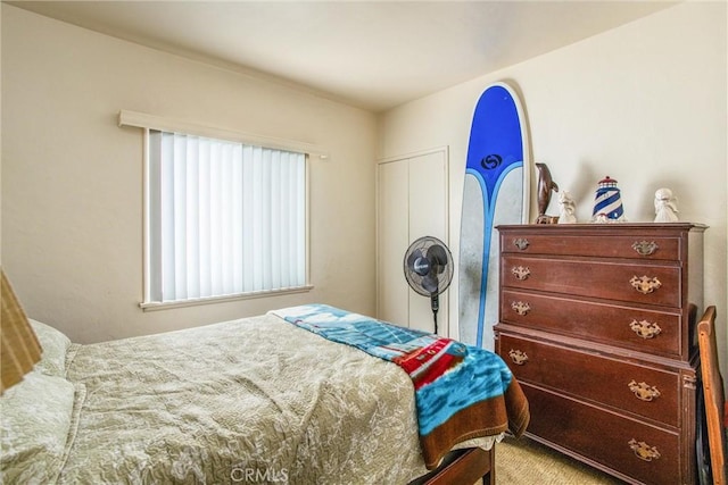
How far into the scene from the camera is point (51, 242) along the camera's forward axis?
85.4 inches

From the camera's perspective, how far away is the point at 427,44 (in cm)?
243

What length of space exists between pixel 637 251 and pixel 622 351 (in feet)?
1.65

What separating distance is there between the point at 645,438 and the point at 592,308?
0.63 m

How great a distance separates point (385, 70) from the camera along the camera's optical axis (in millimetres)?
2840

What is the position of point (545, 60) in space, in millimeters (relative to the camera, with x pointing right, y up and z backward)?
(1321, 1325, -2598)

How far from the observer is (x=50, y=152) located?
7.10 ft

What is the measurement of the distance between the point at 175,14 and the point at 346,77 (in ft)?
4.26

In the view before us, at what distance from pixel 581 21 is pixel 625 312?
175cm

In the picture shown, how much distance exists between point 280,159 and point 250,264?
0.95 meters

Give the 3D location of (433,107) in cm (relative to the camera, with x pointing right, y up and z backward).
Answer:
(65, 127, -334)

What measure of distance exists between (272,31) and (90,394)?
7.11 feet

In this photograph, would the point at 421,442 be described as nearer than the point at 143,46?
Yes

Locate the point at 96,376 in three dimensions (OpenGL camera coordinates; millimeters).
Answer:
(-1090, -546, -1451)

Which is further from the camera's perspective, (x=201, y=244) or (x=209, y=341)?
(x=201, y=244)

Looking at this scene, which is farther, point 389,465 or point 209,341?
point 209,341

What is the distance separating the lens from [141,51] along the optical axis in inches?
96.5

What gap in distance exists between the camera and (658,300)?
5.49 ft

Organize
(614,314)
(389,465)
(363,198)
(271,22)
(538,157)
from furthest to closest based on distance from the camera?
(363,198) → (538,157) → (271,22) → (614,314) → (389,465)

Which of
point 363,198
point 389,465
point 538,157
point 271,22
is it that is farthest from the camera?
point 363,198

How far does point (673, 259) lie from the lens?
5.33 ft

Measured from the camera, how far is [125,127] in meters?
2.39

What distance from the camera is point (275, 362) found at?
1600mm
